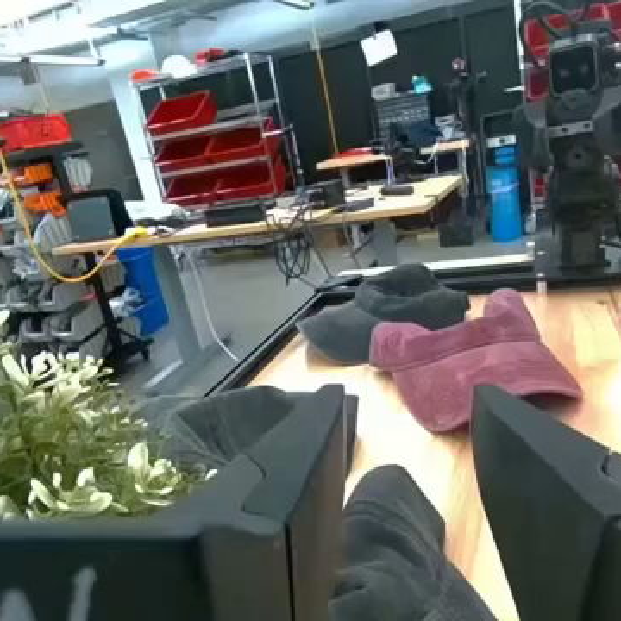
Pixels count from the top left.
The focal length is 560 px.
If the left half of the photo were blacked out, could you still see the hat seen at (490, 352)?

Yes

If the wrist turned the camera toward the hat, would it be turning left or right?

Right

